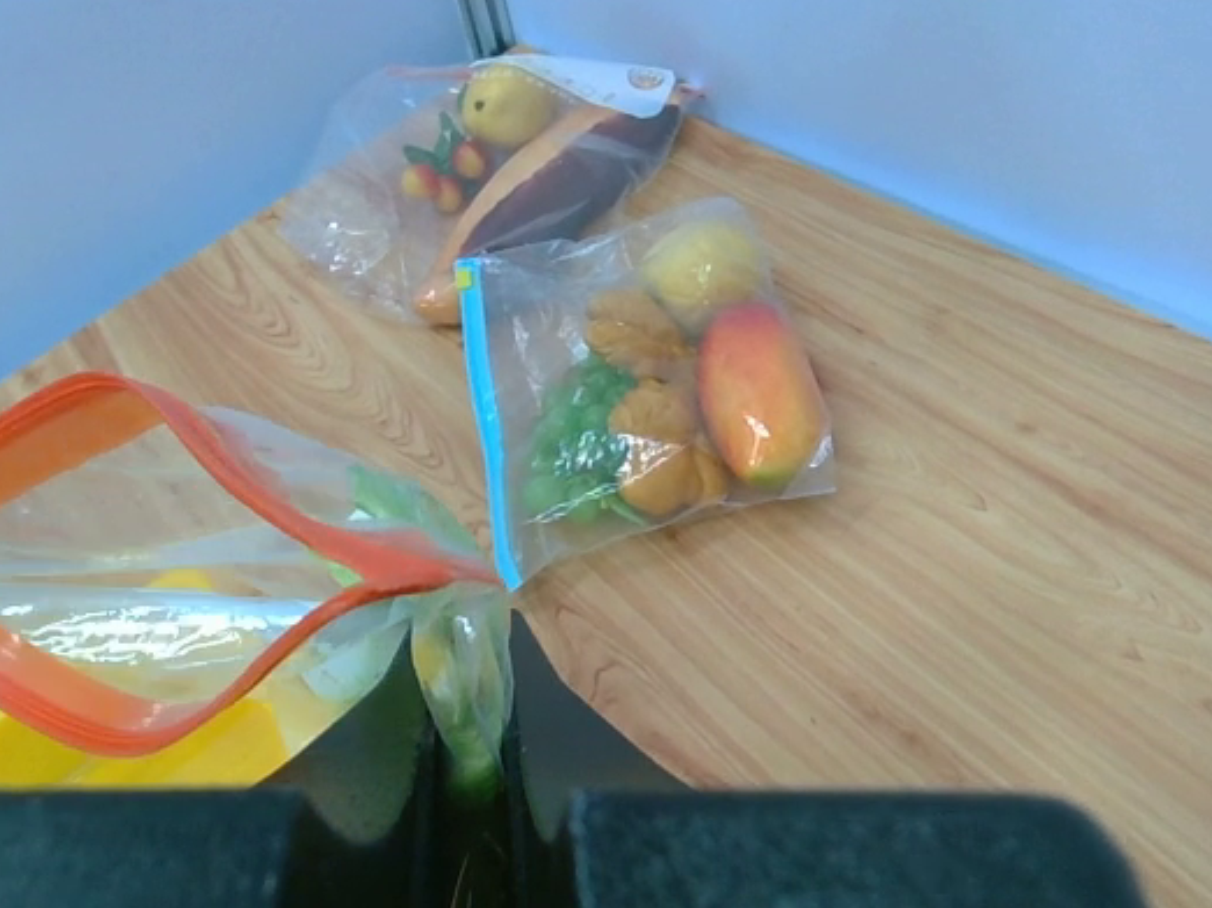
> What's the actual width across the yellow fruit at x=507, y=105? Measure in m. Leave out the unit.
0.062
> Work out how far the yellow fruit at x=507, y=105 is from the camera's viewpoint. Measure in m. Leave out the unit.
0.617
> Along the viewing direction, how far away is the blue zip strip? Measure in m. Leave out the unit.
0.545
